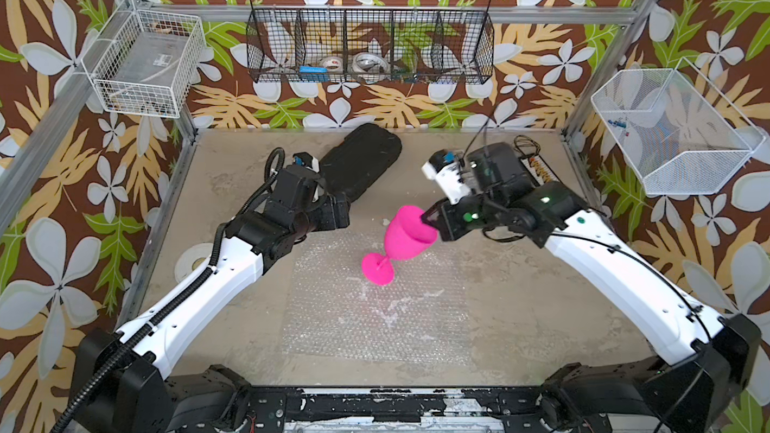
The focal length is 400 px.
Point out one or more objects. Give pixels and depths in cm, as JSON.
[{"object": "black wire basket", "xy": [374, 39], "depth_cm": 101.4}, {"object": "black hard plastic case", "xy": [366, 150], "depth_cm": 110.3}, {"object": "black base mounting rail", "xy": [517, 411], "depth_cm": 75.8}]
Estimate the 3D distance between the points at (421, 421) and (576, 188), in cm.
73.5
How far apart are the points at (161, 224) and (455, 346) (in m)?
0.809
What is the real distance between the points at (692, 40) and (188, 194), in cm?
123.0
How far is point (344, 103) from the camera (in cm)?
119.5
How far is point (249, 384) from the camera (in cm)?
67.6
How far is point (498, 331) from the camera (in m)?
0.861
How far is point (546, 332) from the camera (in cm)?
86.0
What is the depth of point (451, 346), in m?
0.835
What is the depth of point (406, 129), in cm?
127.4
